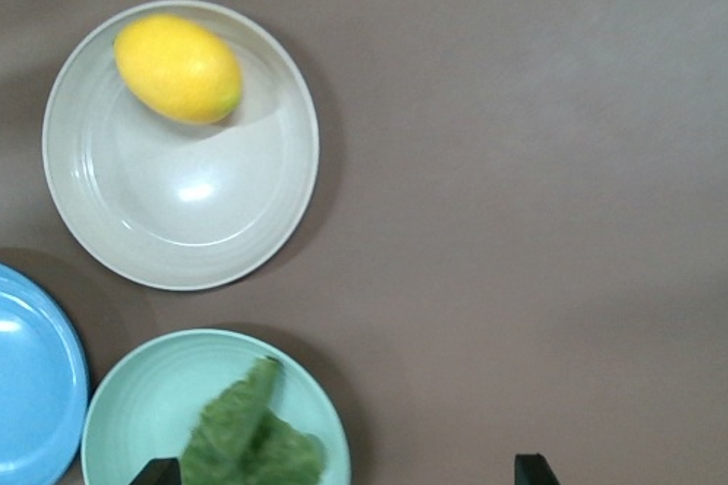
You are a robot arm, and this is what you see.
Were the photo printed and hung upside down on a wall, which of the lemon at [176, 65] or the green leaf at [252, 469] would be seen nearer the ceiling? the green leaf
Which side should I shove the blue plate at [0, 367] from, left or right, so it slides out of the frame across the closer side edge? right
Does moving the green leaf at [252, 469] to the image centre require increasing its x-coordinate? yes
